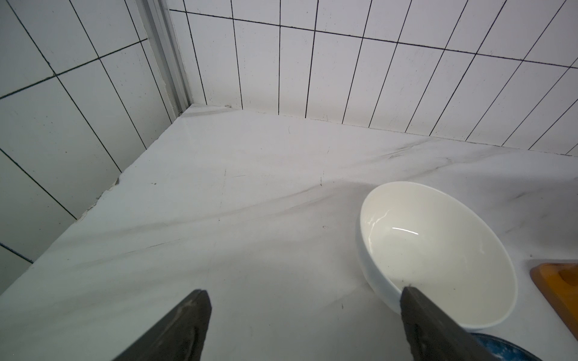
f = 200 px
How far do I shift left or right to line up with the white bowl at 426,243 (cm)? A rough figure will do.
13 to the right
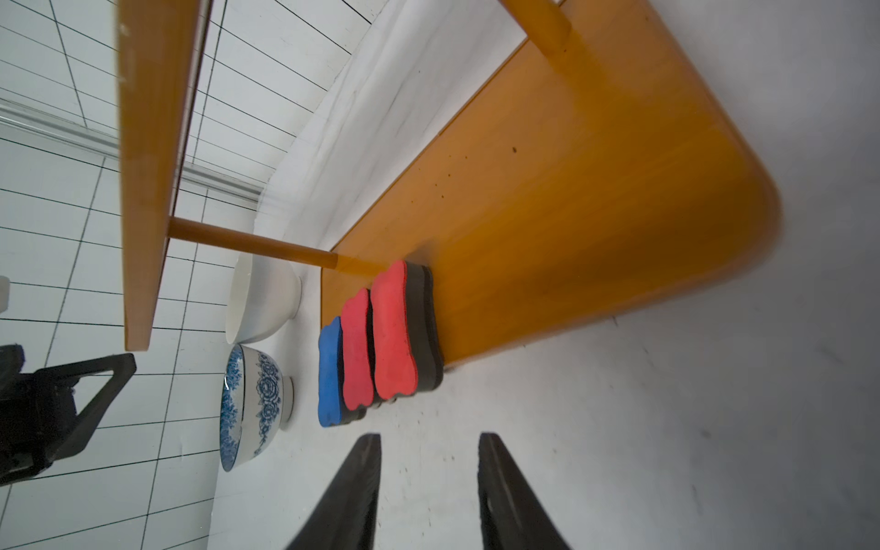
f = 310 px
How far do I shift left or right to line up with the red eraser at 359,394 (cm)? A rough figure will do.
5 to the left
